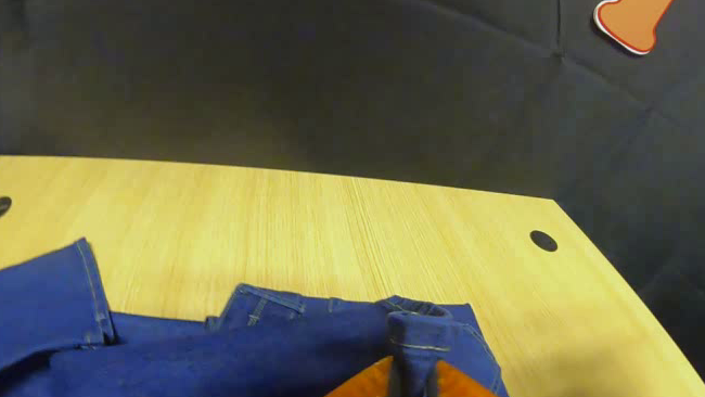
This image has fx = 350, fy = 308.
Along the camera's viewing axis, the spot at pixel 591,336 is 35 cm out.
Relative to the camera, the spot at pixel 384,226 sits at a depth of 47 cm.
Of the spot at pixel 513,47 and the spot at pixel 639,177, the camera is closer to the spot at pixel 513,47.
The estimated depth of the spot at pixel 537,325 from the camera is 36 cm.
